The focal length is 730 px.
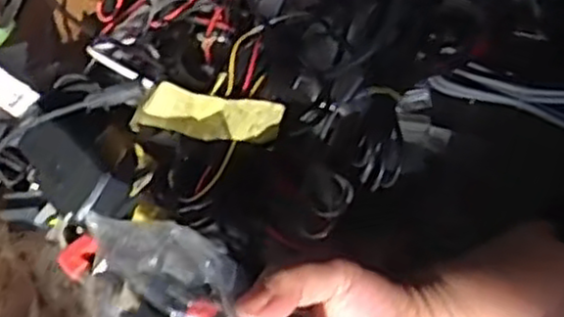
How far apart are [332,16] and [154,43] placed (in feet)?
0.357

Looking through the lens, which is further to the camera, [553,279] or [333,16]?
[333,16]

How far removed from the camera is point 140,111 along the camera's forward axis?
37.3 cm

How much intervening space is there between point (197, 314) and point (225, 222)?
4.08 inches

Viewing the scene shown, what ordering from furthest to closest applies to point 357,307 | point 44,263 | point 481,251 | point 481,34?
1. point 481,34
2. point 44,263
3. point 481,251
4. point 357,307

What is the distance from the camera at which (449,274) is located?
1.112 feet

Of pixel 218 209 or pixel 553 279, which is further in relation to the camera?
pixel 218 209

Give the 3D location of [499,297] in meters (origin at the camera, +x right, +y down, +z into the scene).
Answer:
(0.097, 0.062, 0.330)

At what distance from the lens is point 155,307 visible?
28.3 cm

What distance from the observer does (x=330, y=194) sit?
361mm

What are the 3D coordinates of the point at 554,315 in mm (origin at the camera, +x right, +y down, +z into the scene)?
(122, 70, 330)

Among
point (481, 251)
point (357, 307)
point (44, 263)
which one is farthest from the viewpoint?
point (44, 263)

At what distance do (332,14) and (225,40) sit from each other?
0.220 feet

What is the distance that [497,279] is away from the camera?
335 mm

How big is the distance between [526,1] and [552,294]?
0.679 ft

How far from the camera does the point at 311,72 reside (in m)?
0.398

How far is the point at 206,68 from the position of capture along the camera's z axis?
1.351ft

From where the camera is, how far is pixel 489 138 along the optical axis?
426 millimetres

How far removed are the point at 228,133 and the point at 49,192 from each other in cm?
10.0

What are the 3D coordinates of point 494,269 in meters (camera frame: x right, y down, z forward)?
(0.098, 0.051, 0.339)

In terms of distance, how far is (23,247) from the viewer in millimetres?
414

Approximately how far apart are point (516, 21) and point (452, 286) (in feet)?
0.660

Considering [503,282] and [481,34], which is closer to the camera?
[503,282]
